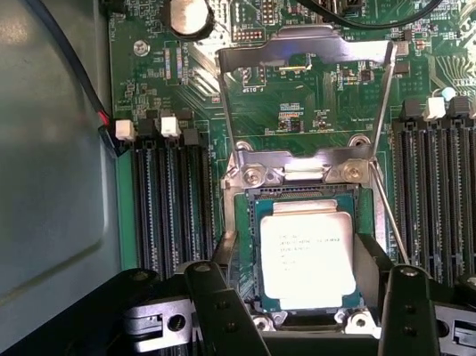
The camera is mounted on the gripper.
From the image, the width of the cpu is estimated at 42 mm.
Relative to the camera, the socket sits at a depth of 167 mm.
In camera coordinates, the cpu has a depth of 156 mm.
